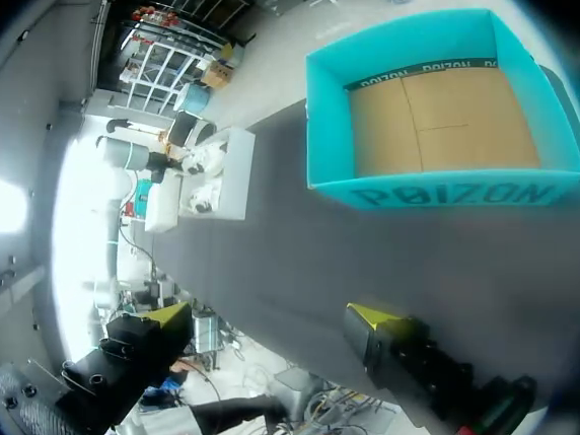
Q: I want to know how far the spot at (x=275, y=135) is from the camera.
A: 61.0 centimetres
Q: I need to know: is the spot at (x=256, y=373) nearer the camera than the teal box at (x=440, y=192) is?
A: nope
Q: How far from the camera would you say the spot at (x=438, y=124) is?
A: 29.6 centimetres
